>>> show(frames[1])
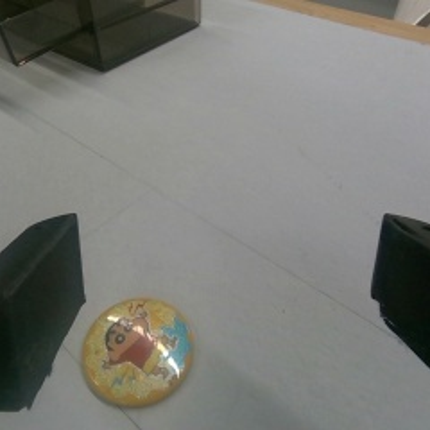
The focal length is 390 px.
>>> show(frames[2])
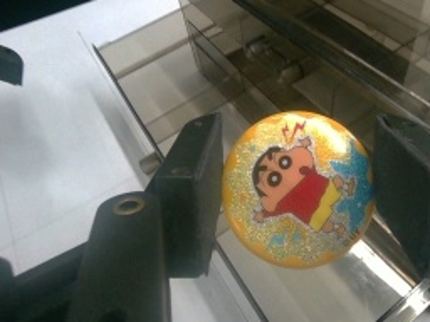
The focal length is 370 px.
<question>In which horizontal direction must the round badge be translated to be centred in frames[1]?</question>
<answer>right</answer>
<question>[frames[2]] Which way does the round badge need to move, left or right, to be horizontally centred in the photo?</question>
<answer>left</answer>
